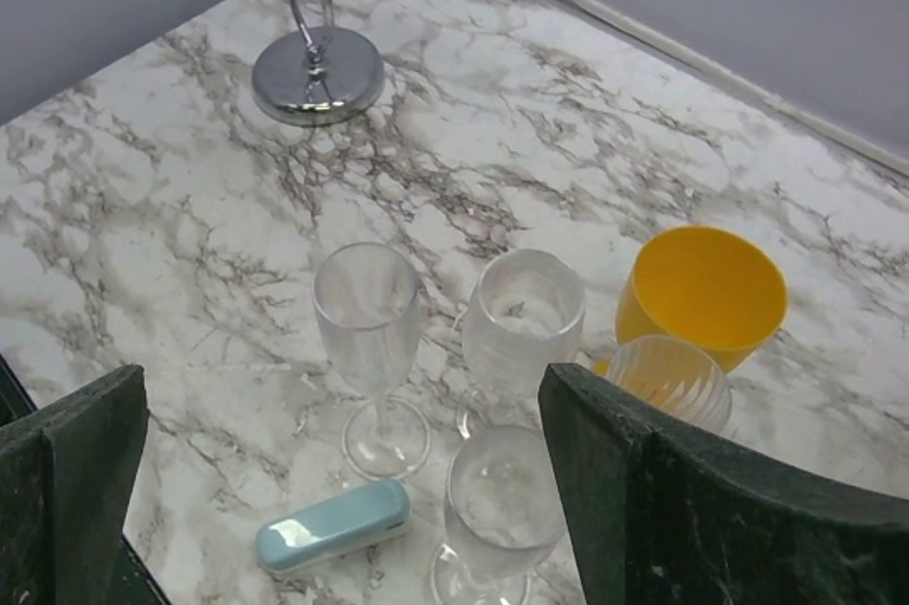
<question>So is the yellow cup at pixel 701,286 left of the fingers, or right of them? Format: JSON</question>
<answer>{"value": "right"}</answer>
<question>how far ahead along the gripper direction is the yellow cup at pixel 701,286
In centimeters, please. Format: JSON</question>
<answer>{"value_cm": 17.4}</answer>
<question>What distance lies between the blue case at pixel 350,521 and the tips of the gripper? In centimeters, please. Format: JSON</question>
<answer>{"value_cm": 30.5}</answer>
